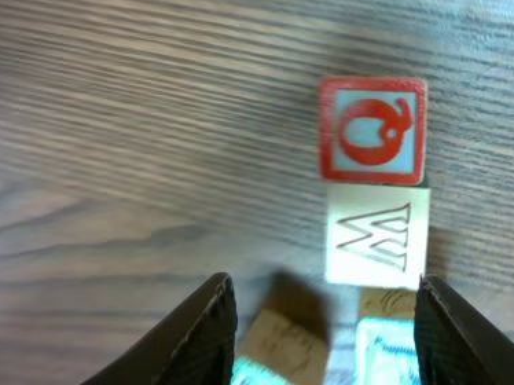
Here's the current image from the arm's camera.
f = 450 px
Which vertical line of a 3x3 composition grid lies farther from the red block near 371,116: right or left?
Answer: Left
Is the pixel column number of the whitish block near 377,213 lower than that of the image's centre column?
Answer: No
